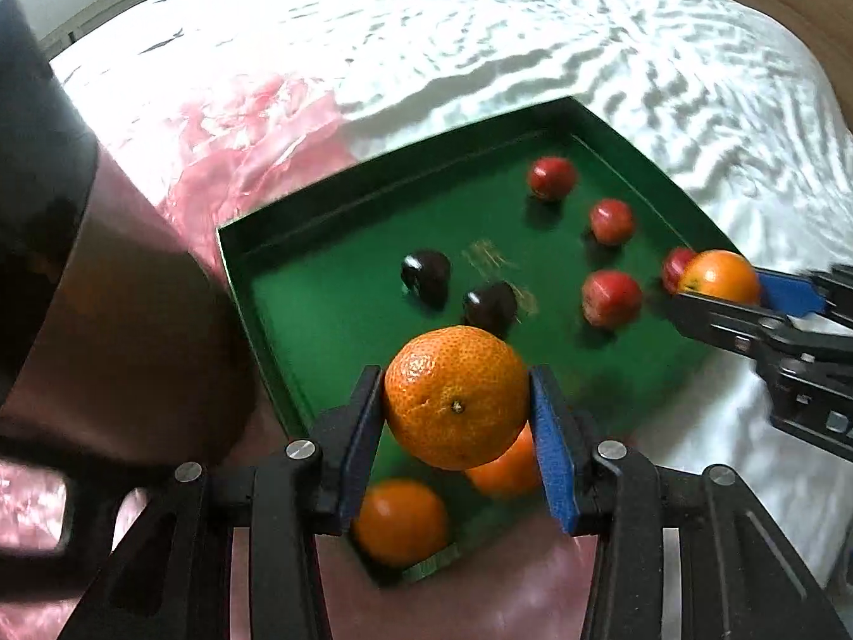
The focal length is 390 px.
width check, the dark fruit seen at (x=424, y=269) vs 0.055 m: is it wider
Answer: nope
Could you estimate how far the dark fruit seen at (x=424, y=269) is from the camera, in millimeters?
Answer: It's 213 mm away.
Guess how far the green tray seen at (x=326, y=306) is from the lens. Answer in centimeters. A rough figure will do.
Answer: 22 cm, roughly.
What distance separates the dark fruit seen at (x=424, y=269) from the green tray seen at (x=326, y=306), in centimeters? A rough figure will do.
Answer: Approximately 6 cm.
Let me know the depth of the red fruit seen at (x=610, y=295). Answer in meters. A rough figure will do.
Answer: Around 0.20 m.
